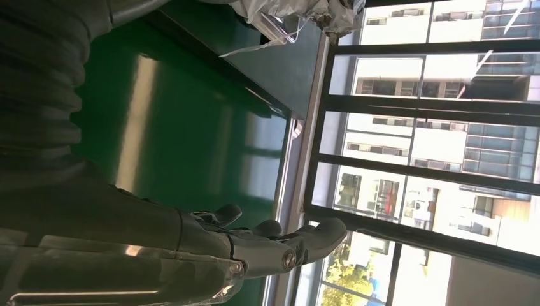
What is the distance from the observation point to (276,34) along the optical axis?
35.5 cm

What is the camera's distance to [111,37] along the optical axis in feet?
0.939

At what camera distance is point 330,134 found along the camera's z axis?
9.750 ft

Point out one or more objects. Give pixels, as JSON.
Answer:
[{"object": "belt", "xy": [178, 127]}]
